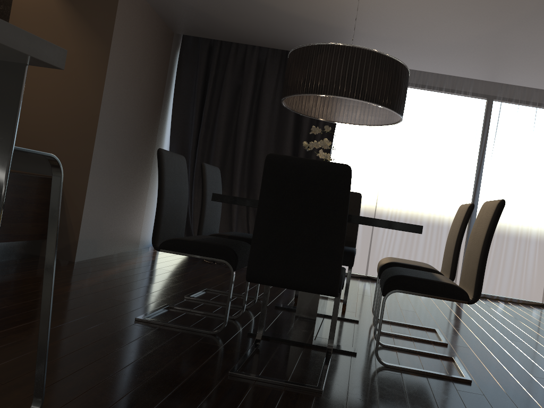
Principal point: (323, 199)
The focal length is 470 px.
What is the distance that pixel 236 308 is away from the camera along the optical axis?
10.6 feet

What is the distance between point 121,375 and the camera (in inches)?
71.8

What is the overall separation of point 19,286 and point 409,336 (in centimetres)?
251

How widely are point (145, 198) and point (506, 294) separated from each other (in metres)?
4.42

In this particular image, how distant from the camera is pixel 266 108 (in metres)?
5.55

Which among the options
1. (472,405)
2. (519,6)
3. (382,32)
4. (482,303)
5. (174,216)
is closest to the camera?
(472,405)

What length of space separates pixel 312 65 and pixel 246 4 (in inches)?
75.4

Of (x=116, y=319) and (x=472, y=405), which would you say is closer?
(x=472, y=405)

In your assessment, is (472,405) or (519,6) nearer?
(472,405)

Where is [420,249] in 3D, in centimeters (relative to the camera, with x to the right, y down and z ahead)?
(119, 61, 574)

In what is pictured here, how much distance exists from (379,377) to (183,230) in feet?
4.88

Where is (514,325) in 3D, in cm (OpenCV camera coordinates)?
(172, 114, 422)

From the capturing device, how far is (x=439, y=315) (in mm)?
4109

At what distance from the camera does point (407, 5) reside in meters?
3.78

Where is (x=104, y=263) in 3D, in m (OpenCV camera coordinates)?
(-1.93, 0.56, 4.12)

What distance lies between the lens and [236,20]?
184 inches

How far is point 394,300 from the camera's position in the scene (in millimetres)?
4520

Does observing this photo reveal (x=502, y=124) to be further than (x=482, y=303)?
Yes

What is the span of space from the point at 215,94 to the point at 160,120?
0.73m

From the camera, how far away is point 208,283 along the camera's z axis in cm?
392

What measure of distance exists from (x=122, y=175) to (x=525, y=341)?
391cm

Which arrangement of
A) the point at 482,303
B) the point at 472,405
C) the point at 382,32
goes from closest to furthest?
the point at 472,405 → the point at 382,32 → the point at 482,303

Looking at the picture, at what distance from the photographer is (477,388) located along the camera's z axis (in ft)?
7.68
